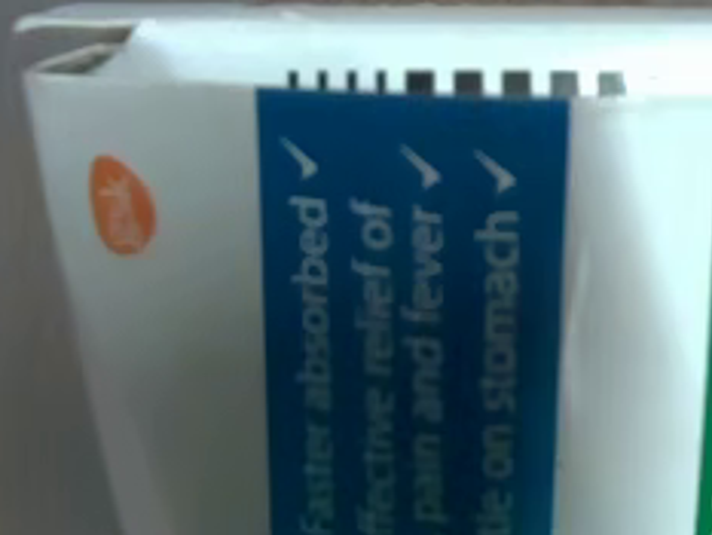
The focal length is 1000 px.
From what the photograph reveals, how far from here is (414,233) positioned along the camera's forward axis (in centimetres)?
5.7

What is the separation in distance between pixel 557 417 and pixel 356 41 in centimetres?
2.5

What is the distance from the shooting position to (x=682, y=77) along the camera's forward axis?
5.4 centimetres

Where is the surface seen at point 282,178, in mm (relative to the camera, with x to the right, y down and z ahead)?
(-4, -5, 58)

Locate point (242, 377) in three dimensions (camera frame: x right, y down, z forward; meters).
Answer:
(-0.007, 0.007, 0.061)

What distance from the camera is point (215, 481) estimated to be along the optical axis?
63 millimetres

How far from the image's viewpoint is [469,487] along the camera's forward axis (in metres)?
0.060

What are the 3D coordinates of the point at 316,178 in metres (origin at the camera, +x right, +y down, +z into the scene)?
(-0.002, -0.005, 0.058)

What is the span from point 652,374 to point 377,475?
0.018 metres

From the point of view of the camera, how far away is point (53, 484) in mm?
165

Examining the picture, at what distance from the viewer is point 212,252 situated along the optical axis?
6.0 centimetres

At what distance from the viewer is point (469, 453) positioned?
5.9 centimetres

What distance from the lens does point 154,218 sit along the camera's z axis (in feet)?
0.199

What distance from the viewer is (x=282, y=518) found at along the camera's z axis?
6.2cm
